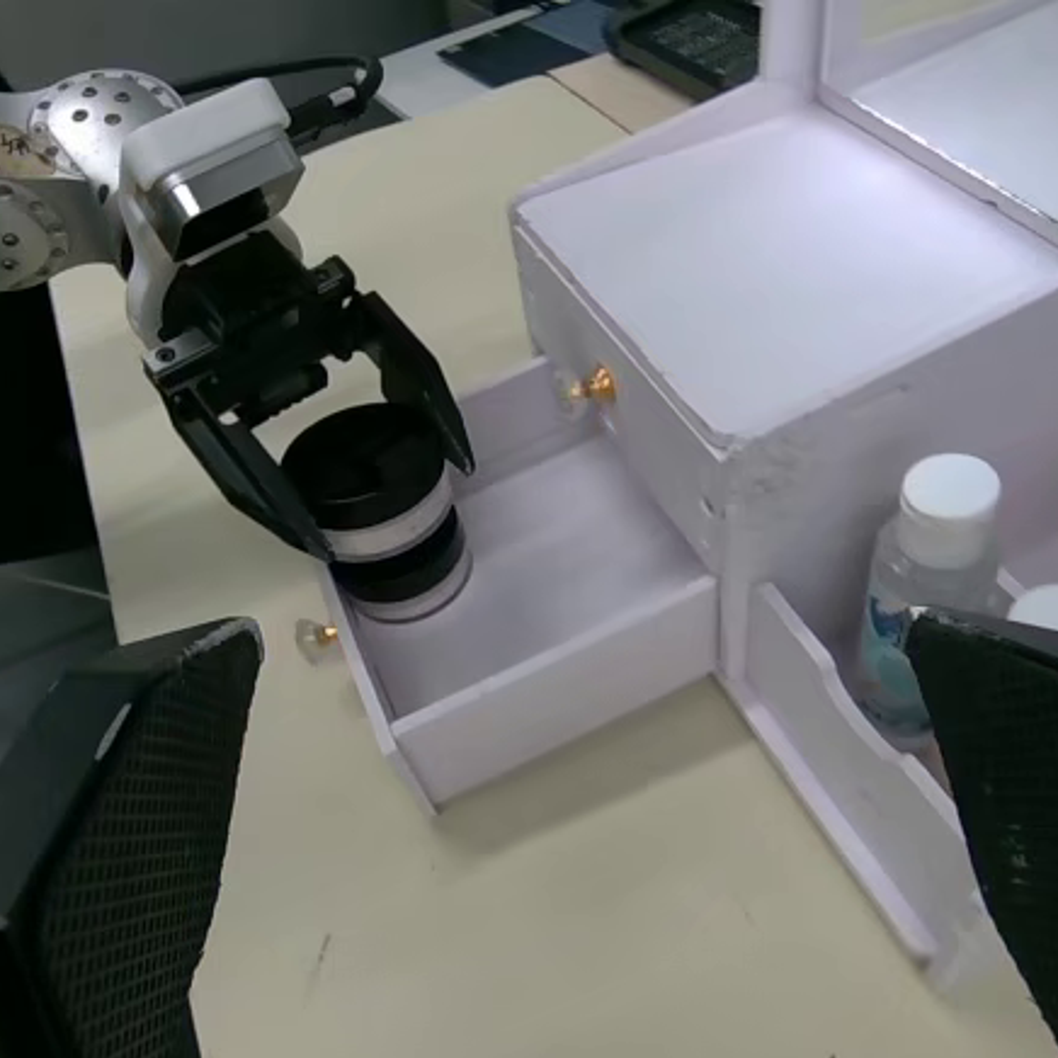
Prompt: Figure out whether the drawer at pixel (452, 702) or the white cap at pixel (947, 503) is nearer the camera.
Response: The white cap, by the look of it.

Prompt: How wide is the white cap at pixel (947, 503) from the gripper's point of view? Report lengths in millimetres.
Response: About 22 millimetres.

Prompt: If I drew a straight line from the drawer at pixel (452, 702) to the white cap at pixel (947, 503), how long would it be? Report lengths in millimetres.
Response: It's about 150 millimetres.

